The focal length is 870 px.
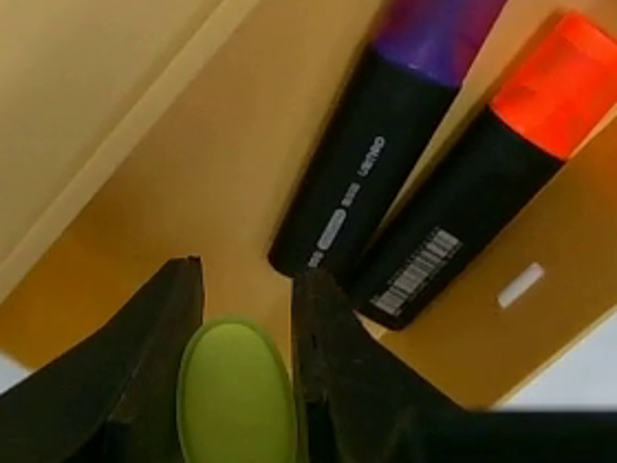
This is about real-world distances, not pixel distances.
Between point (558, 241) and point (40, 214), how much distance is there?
0.13 metres

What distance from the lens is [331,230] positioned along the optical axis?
24.4cm

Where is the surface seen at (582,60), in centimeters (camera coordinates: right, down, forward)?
(6.9, -4.3, 21.6)

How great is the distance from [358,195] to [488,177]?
0.115ft

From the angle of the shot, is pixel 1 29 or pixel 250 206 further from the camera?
pixel 250 206

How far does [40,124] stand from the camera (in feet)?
0.57

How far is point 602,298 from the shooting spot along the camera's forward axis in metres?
0.20

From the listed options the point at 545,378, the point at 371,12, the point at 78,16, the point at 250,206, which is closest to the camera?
the point at 78,16

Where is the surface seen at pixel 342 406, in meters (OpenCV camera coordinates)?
(0.003, 0.017, 0.085)

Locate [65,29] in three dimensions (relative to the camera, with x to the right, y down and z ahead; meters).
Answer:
(-0.048, -0.039, 0.165)

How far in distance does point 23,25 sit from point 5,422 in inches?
4.21

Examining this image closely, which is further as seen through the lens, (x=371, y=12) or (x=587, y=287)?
(x=371, y=12)

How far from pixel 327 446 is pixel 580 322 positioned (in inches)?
5.38

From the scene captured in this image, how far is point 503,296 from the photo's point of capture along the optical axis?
0.23 metres

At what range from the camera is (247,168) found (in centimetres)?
25.1

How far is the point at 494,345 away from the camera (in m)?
0.22

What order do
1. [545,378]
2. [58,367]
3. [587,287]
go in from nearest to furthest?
[58,367], [587,287], [545,378]

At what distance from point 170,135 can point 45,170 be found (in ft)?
0.23

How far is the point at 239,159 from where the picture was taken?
0.25 m

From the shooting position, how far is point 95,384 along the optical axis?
0.298ft

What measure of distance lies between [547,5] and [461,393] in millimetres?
103

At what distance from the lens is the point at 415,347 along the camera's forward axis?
25.6cm

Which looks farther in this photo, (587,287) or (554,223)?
(554,223)
